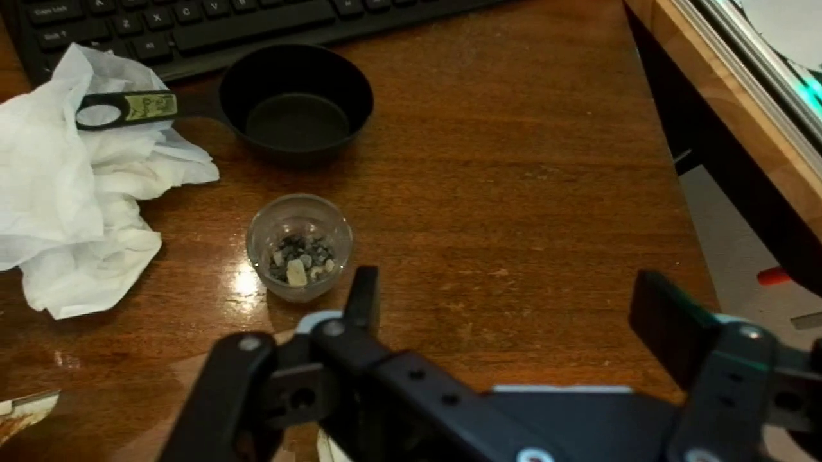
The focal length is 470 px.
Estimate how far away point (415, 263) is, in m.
0.308
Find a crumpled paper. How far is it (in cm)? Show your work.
Pixel: (96, 192)
Endpoints: (14, 97), (151, 259)
Size in the image = √((151 - 14)² + (259 - 97)²) = 212 px
True size ≈ 11.0 cm
Depth = focal length · true size / size in the image = 470 · 11.0 / 212 = 24.4 cm
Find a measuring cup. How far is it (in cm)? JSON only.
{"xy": [297, 122], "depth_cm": 32.2}
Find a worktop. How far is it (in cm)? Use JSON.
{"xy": [501, 192], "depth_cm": 34.3}
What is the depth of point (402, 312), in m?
0.294
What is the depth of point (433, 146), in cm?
34.4
